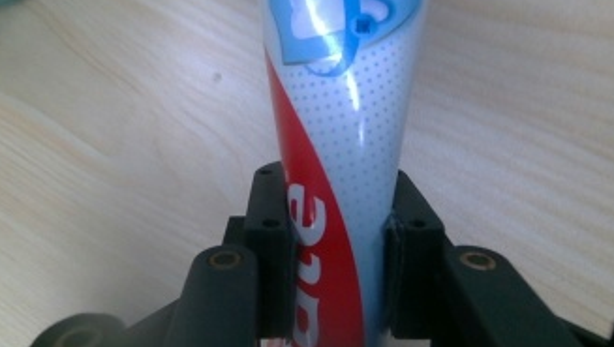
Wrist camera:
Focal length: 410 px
<question>From this vantage point, how far off is the tube at pixel (x=344, y=115)? Roughly is fine. Answer in a sentence.</question>
<answer>The tube at pixel (x=344, y=115) sits about 6 cm away.</answer>
<question>I'd like the distance from the camera to the surface at (x=124, y=85). Roughly is fine. Tell me briefly.</question>
<answer>Close to 16 cm.</answer>
<question>If I'm looking through this camera, how far away is the surface at (x=74, y=122)? Roughly is fine. Answer in a sentence.</question>
<answer>The camera is 16 cm from the surface at (x=74, y=122).</answer>
